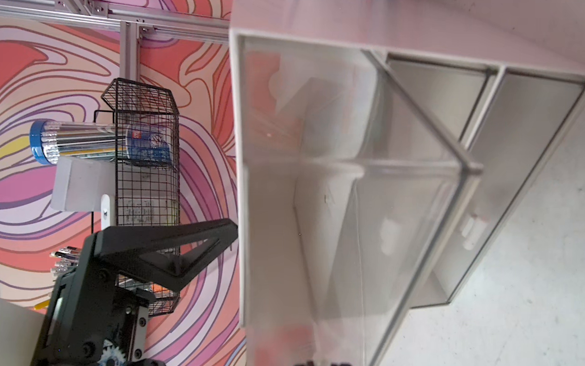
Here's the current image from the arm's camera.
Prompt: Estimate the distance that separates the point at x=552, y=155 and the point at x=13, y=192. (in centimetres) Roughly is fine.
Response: 82 centimetres

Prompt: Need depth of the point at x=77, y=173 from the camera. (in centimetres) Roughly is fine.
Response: 47 centimetres

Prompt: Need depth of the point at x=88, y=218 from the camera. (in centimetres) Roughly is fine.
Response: 66 centimetres

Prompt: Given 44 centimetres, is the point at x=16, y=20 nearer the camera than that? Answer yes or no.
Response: No

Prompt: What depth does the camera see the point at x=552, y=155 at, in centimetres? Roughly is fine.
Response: 14 centimetres

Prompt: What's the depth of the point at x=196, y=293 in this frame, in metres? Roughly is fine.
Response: 0.67 metres

